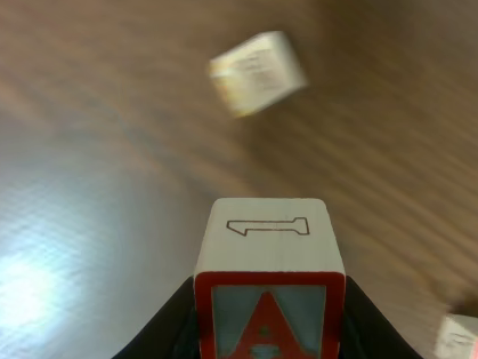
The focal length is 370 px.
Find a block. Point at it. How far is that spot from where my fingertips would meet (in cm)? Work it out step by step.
Where the fingertips would meet: at (262, 295), depth ≈ 9.5 cm
Block: at (269, 270), depth ≈ 7.0 cm
Ahead = object depth − fingertip depth = 7.0 − 9.5 = -2.5 cm
Right of the fingertips ≈ 0.2 cm
Down from the fingertips ≈ -1.4 cm
Distance = √(ahead² + right² + down²) = √((-2.5)² + 0.2² + (-1.4)²) = 2.9 cm
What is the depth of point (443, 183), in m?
0.24
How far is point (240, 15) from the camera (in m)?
0.20
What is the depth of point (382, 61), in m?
0.22
